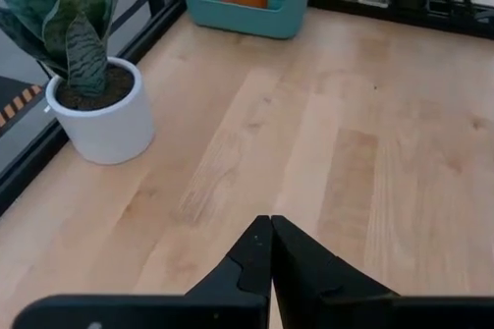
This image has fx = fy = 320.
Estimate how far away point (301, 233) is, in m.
0.091
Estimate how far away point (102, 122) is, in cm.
30.5
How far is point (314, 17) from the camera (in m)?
0.543
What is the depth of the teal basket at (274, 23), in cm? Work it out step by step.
Actual size ~ 17.3 cm
Edges: (192, 19), (301, 19)
Size in the image = 301 - 192 = 109 px
Depth = focal length * actual size / size in the image = 320 * 17.3 / 109 = 50.8 cm
